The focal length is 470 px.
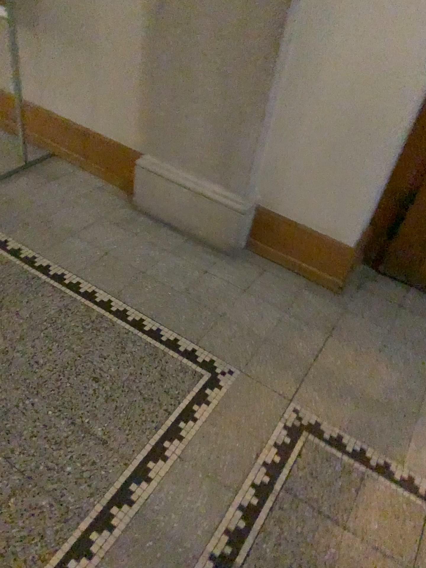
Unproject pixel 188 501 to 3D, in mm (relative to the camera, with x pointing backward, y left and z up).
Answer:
(-1316, 66, -627)

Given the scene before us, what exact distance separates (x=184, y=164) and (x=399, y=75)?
948 mm

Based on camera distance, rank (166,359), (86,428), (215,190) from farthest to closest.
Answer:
(215,190) > (166,359) > (86,428)

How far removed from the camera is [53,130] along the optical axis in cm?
259

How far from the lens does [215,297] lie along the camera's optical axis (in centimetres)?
200

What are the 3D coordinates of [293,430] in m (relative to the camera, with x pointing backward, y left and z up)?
(-1.55, -0.27, -0.50)

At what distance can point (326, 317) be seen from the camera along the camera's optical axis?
79.4 inches

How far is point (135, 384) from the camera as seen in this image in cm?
159

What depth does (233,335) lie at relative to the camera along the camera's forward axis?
6.03ft

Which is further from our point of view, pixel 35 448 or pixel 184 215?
pixel 184 215

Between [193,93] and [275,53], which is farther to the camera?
[193,93]

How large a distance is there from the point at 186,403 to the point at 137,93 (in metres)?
1.45

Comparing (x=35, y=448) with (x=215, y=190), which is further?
(x=215, y=190)

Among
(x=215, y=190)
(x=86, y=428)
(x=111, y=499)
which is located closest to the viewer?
(x=111, y=499)

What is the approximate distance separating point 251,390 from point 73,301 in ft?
2.51

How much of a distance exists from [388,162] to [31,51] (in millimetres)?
1855

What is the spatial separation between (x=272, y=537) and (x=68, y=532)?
0.54 meters

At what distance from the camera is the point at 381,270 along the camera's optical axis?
7.51 feet

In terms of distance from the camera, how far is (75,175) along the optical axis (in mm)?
2570

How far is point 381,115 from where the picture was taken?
172 cm

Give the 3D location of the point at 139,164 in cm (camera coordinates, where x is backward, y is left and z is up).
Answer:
(-228, 35, 55)

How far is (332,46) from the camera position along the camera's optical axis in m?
1.69

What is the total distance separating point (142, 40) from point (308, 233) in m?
1.10
